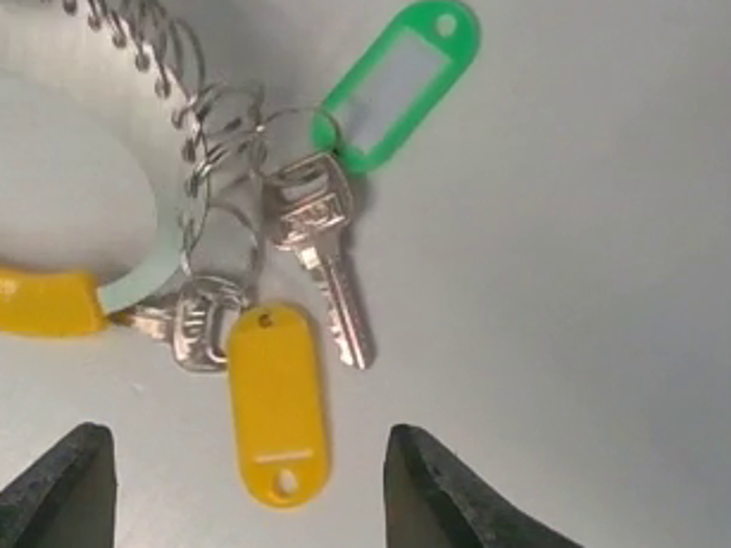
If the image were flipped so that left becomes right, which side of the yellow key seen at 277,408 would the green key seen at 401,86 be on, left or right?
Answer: left
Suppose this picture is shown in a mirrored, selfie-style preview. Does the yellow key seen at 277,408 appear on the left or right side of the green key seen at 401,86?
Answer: right
